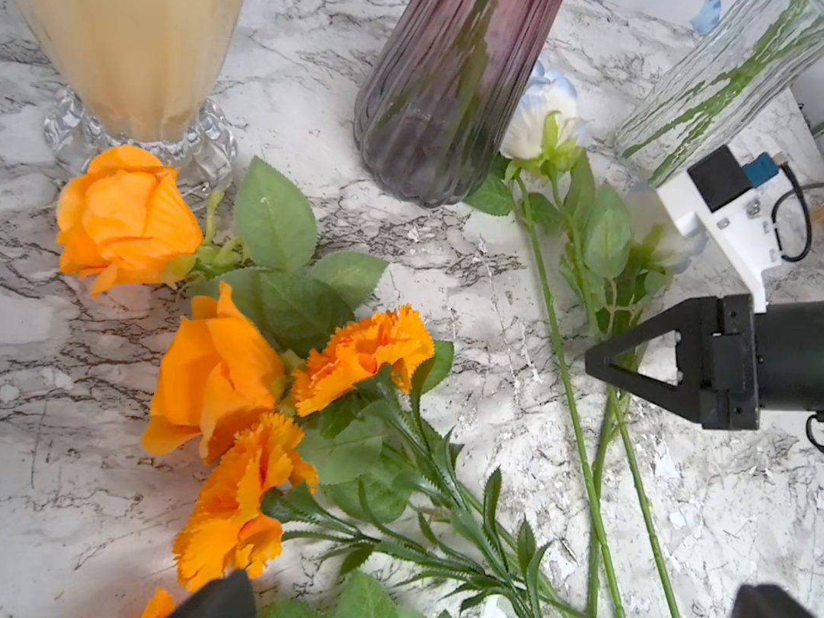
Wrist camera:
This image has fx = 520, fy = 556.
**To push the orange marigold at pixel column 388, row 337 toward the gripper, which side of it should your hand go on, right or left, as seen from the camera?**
Left

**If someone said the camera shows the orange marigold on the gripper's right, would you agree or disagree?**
Disagree

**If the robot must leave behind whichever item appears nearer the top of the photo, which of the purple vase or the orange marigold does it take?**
The orange marigold

